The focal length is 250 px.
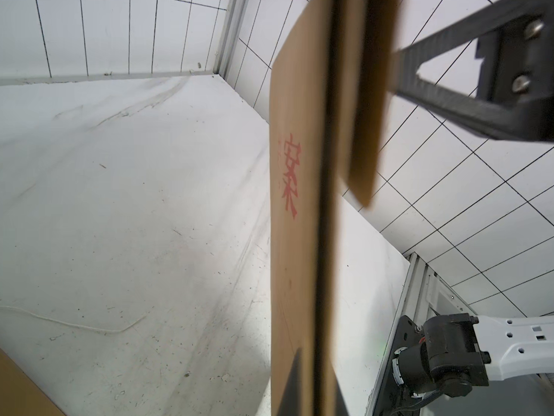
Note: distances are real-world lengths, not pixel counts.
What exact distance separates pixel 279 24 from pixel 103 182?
49.3 cm

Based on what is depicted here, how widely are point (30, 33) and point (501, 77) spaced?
1.994ft

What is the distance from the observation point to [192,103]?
1.928 ft

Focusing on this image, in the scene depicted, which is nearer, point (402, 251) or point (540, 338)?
point (540, 338)

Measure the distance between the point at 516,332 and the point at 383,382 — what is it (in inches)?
7.77

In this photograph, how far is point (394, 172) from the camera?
57.2 cm

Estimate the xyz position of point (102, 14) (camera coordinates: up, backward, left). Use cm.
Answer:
(31.0, -47.5, 29.6)

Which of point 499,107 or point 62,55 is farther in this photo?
point 62,55

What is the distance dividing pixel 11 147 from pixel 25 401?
0.291 m

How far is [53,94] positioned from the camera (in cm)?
44.3

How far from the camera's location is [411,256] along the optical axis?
61.8 cm

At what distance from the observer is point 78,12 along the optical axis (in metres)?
0.451

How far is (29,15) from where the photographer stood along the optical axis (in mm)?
418

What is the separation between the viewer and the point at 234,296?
366 millimetres

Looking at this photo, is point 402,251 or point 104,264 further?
point 402,251

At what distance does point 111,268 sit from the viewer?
326 millimetres

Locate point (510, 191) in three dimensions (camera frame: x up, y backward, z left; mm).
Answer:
(31, -451, -461)

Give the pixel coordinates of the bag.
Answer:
(295, 222)
